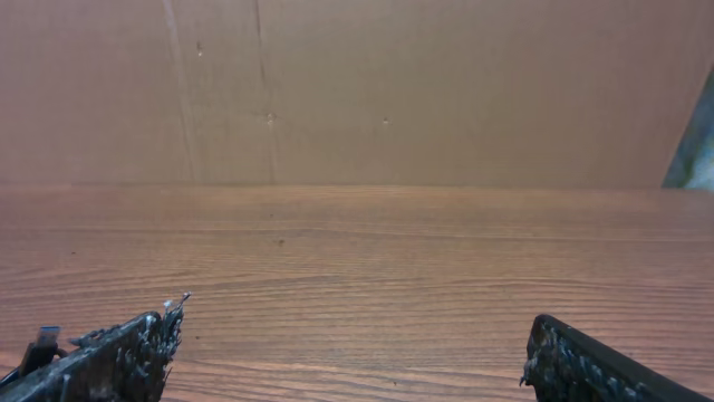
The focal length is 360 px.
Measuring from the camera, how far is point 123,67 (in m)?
0.580

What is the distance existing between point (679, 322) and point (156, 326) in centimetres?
43.5

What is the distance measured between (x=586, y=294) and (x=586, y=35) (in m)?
0.373

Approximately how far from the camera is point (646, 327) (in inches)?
12.84

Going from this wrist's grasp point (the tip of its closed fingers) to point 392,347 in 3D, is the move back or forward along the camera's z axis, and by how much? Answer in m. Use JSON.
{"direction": "forward", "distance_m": 0.218}

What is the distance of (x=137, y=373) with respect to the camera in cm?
7.9

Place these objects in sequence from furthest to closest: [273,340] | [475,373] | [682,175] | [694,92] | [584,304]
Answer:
[682,175] → [694,92] → [584,304] → [273,340] → [475,373]

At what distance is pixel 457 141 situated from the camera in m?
0.592

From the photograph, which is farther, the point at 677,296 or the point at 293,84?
the point at 293,84

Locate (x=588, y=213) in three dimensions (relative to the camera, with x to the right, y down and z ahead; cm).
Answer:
(34.1, 2.2, 52.3)

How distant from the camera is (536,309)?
0.350 m

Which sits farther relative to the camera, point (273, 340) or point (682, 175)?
point (682, 175)

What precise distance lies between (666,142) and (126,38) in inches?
34.10

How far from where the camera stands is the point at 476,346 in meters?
0.312

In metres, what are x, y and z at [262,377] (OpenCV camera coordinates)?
(-0.073, 0.144, 0.290)

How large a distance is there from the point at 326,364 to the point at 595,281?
0.299 m

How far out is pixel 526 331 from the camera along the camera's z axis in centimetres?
32.7

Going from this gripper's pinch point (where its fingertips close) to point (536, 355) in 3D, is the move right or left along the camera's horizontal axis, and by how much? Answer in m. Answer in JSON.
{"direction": "right", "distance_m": 0.047}

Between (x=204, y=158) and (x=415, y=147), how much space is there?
36.7 centimetres

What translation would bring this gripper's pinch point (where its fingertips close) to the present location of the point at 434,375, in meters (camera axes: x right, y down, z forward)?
(0.064, 0.106, 0.192)

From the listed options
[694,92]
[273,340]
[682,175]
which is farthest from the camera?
[682,175]

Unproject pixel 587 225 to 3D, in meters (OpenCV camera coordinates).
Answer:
(0.320, 0.036, 0.493)

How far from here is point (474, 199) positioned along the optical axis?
0.572 meters

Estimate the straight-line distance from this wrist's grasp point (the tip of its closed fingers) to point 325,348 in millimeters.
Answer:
241

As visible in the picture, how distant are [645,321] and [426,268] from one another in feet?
0.680

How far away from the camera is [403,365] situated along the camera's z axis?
29.6cm
